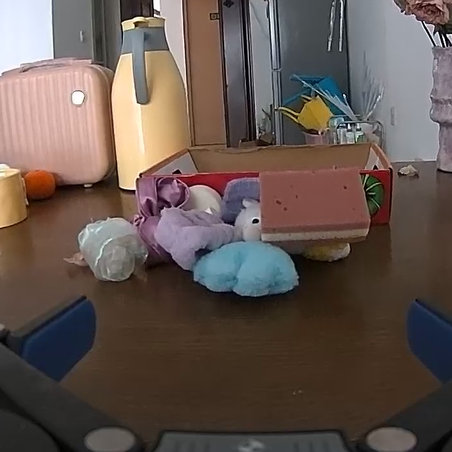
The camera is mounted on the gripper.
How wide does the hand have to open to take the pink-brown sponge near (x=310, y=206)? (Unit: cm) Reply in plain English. The width across the pink-brown sponge near (x=310, y=206) works out to 9.9 centimetres.
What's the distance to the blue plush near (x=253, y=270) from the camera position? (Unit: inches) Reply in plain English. Along the camera's viewing axis, the blue plush near (x=253, y=270) is 15.9 inches out.
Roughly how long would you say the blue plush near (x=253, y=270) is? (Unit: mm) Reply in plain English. Taking its longest dimension, the blue plush near (x=253, y=270) measures about 93 millimetres.
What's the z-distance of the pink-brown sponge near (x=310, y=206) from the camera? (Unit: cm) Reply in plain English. In camera coordinates, the pink-brown sponge near (x=310, y=206) has a depth of 44.6 centimetres.
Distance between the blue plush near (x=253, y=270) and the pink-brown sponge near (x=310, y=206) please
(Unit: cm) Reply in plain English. The real-world distance between the blue plush near (x=253, y=270) and the pink-brown sponge near (x=310, y=206) is approximately 8.6 centimetres.
